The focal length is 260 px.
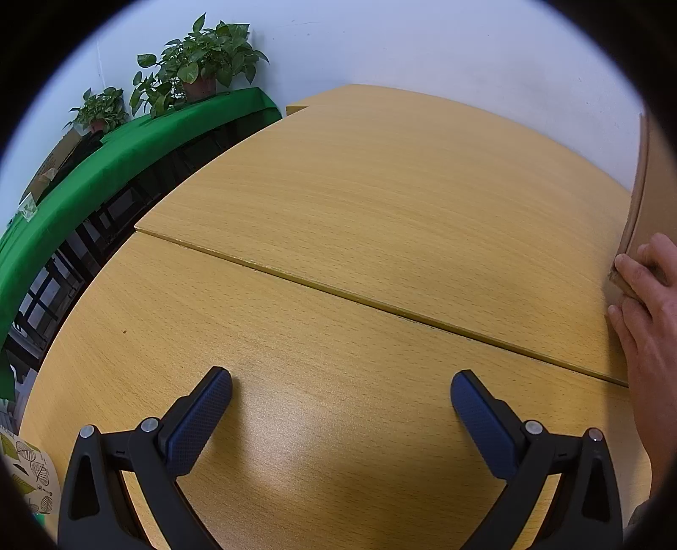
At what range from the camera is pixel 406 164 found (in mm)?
241

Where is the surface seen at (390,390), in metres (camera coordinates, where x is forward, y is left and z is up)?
(0.113, -0.023, -0.046)

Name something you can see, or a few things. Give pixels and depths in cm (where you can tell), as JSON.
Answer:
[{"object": "bare wooden table", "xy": [381, 203], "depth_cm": 19.7}, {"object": "green-draped shelf", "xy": [106, 157]}, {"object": "brown cardboard box", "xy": [643, 186]}]

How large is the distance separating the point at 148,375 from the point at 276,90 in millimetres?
986

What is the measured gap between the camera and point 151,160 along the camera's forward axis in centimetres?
49.1

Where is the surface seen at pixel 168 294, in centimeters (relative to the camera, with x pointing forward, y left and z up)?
(14.7, 11.5, -0.1)

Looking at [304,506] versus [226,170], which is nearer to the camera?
[304,506]

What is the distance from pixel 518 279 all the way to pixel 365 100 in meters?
0.50

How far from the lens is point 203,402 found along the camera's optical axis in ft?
0.27

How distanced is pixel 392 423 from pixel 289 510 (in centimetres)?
6.1

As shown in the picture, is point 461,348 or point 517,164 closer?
point 461,348

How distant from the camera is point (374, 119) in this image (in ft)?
1.13

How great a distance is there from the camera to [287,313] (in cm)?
13.9

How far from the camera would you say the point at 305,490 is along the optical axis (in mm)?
85

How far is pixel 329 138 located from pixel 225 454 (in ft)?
1.09

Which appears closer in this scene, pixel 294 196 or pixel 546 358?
pixel 546 358

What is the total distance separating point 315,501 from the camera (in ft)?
0.27

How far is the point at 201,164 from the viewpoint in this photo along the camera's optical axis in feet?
2.61
